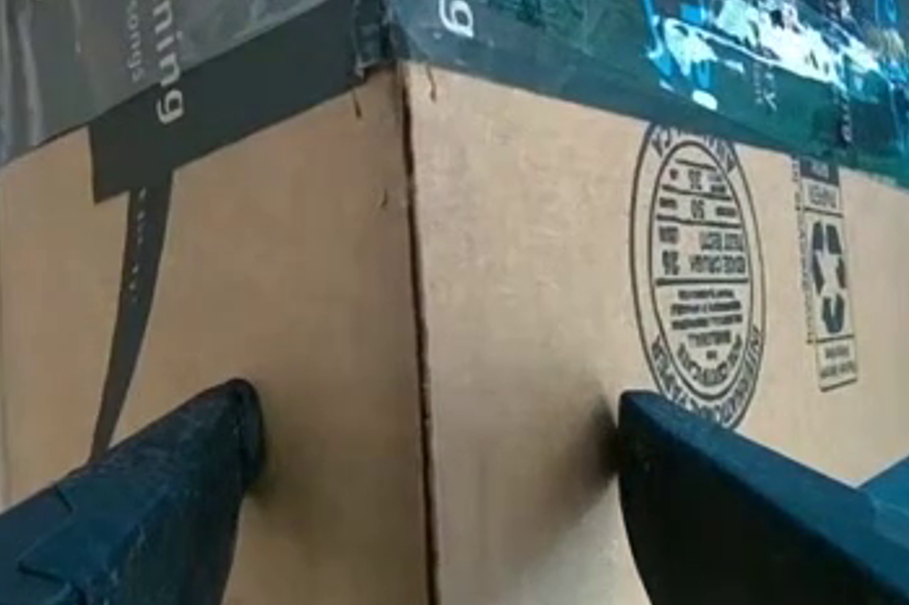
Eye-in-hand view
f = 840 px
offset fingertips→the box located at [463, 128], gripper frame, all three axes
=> 4 mm to the right, 40 mm up, 1 mm back
